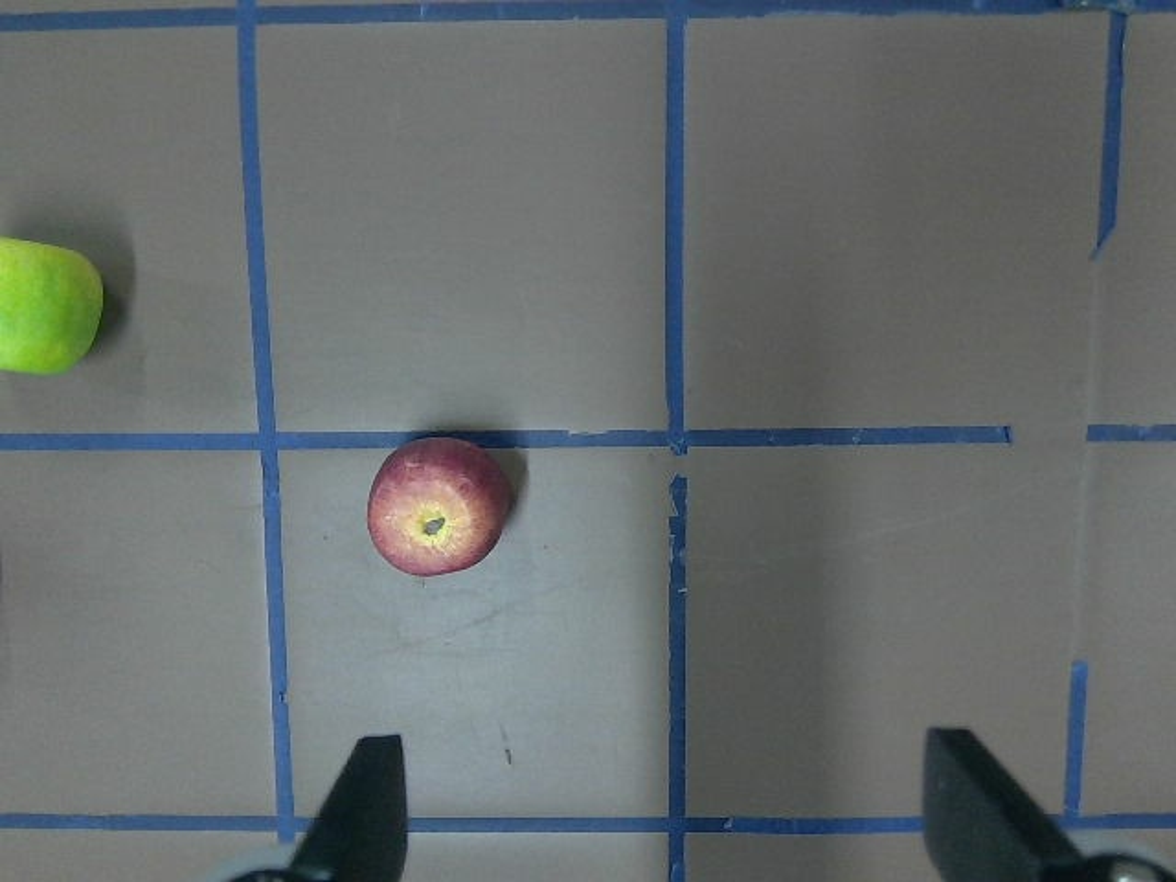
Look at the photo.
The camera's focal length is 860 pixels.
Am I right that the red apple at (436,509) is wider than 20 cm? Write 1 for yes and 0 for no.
0
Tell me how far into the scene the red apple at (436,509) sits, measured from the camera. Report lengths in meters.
I'd estimate 0.445 m.
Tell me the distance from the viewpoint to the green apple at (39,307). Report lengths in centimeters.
44.0 cm or so.
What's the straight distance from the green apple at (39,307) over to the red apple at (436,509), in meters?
About 0.228 m, straight-line.
